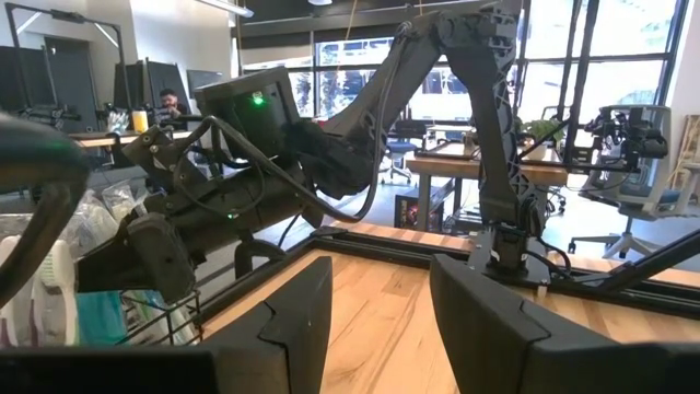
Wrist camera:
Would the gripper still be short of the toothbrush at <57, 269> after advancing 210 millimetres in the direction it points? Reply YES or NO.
NO

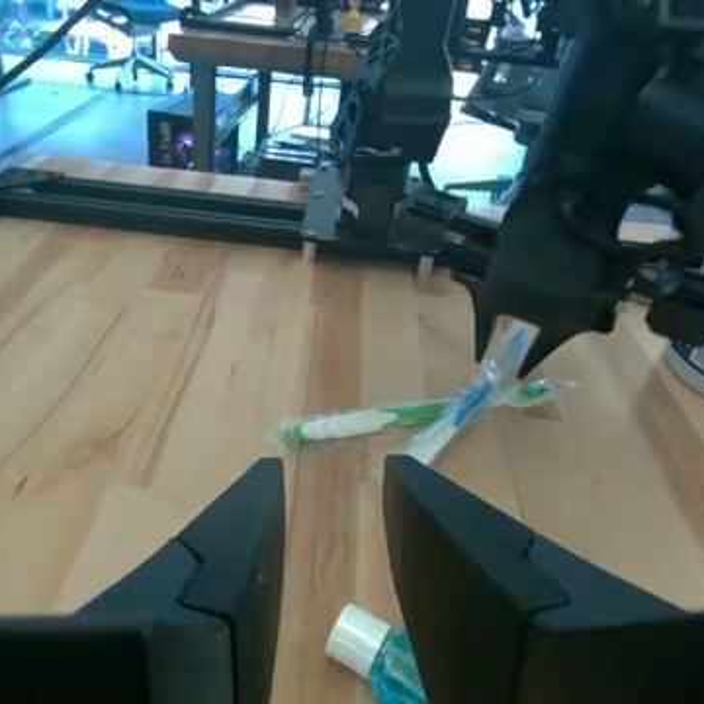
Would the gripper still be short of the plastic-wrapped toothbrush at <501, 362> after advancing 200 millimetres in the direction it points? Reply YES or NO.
YES

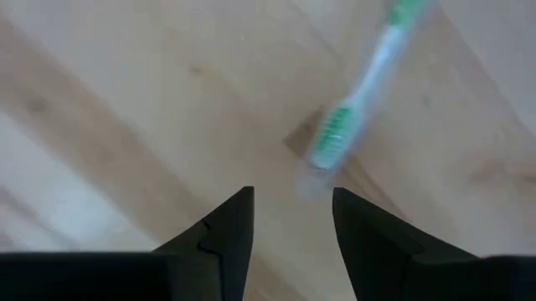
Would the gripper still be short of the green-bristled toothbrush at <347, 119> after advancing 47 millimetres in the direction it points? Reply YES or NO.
NO

